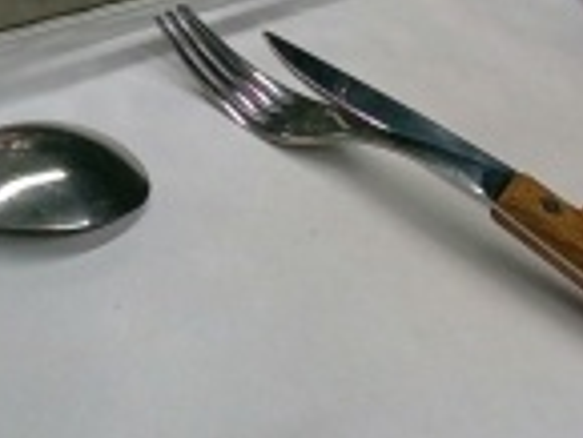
Input: I'd like the distance from the camera to the spot at pixel (126,74). In inches, please. Number only.
Output: 9.5
Input: Tell me how far into the scene the spot at pixel (170,166) sits, measured from the camera. In inches, please. Number only.
Output: 8.6
Input: Distance, the spot at pixel (46,162) to the spot at pixel (126,74), in inches? Number only.
Output: 1.9
Input: Which one's nearer, the spot at pixel (520,86) or the spot at pixel (492,375)?
Output: spot at pixel (492,375)
Input: I'd like to know the distance between the spot at pixel (416,359) and the spot at pixel (560,359). In inches, please. Number only.
Output: 1.5
